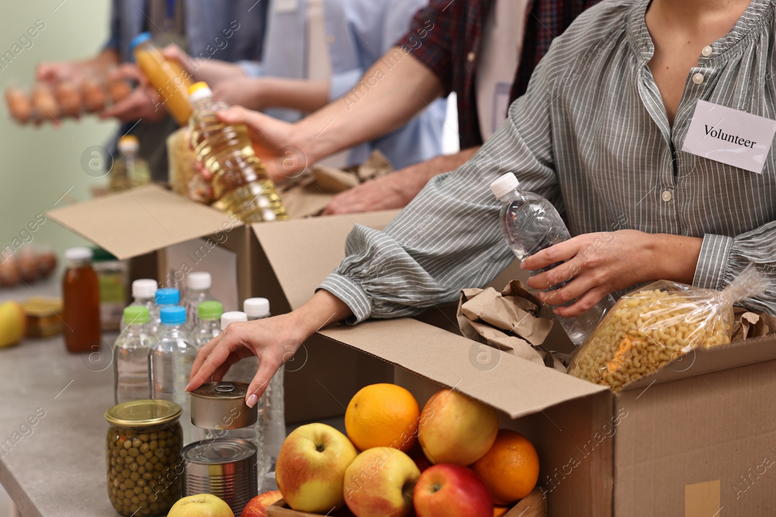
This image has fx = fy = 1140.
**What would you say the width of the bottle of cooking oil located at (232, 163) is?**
0.07 m

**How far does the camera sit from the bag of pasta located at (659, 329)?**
1.15 m

